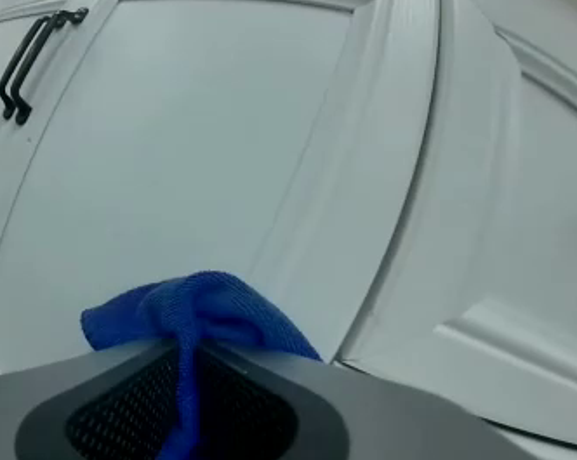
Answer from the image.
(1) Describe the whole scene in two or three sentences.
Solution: A grey and black gripper holds a bunched-up blue cloth in front of white panelled cabinet doors. Dark metal handles are visible on the doors at the upper left. The view is tilted and curved, as if through a wide-angle lens.
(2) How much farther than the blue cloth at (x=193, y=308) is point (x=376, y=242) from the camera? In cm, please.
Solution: 2.3
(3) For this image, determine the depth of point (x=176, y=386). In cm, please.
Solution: 9.4
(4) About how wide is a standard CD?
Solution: A standard CD is about 12 centimetres across.
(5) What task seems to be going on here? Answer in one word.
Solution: Wiping
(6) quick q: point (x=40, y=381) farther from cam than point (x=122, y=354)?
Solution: Nope
